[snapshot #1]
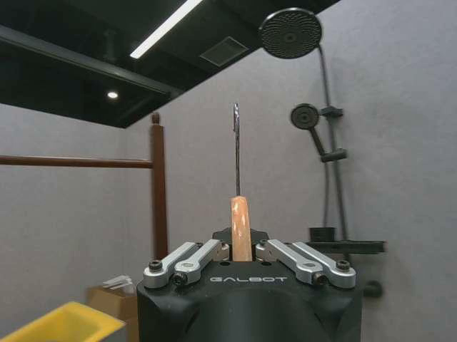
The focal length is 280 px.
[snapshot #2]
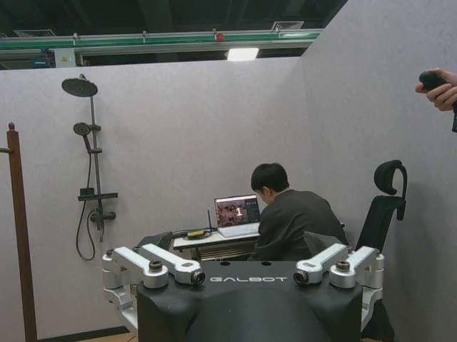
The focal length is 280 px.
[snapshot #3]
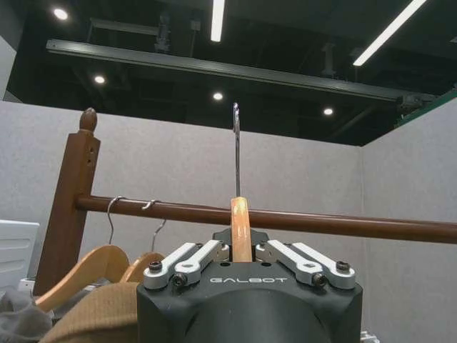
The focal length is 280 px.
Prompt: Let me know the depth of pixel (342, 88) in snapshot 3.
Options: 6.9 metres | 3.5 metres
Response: 3.5 metres

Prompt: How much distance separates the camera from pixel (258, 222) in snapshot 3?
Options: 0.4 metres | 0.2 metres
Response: 0.4 metres

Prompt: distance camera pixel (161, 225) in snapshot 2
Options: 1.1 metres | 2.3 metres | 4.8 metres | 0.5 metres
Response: 2.3 metres

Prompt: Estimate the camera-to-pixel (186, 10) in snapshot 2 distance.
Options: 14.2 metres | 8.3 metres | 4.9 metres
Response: 4.9 metres

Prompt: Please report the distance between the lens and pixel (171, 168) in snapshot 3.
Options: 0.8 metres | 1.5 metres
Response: 1.5 metres

